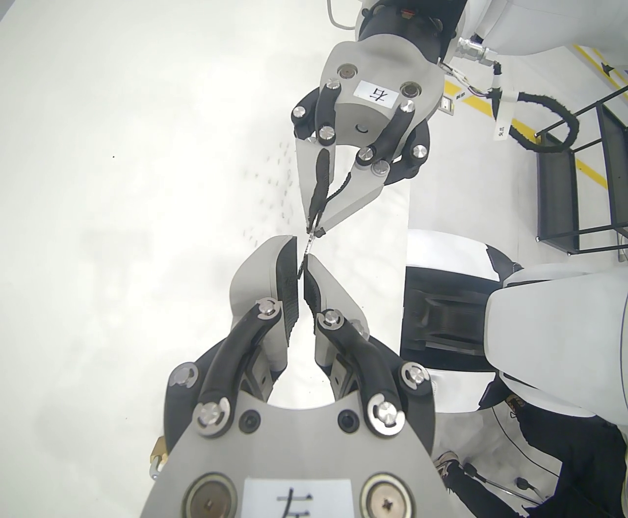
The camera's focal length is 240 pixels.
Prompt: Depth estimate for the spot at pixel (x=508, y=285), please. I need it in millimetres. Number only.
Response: 442

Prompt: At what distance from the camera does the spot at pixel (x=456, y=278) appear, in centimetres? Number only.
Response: 76.0

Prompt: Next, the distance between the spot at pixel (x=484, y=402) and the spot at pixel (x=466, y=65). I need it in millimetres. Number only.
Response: 2003

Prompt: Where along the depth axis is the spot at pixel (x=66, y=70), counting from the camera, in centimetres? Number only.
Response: 23.8

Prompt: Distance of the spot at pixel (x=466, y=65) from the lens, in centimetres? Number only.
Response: 147.7

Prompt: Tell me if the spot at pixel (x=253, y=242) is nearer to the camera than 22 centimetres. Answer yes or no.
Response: No.

